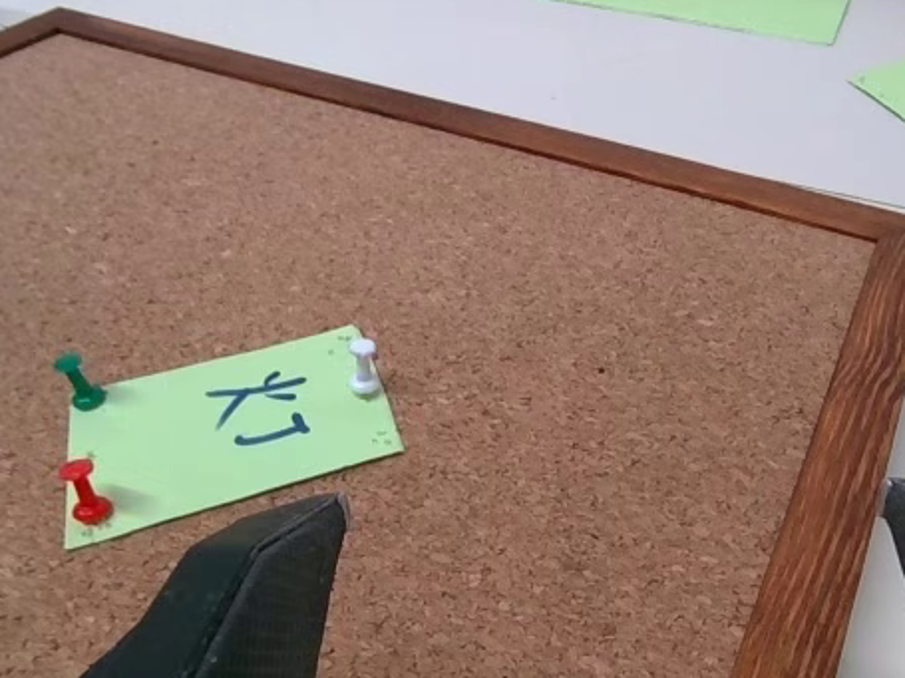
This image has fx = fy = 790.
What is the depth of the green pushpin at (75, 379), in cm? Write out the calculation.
Actual size ≈ 1.5 cm
Endpoints: (59, 356), (96, 408)
Apparent size = √((96 − 59)² + (408 − 356)²) = 64 px
Depth = focal length × actual size ÷ apparent size = 790 × 1.5 ÷ 64 = 18.5 cm
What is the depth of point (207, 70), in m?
0.32
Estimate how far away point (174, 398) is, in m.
0.19
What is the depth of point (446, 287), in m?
0.23
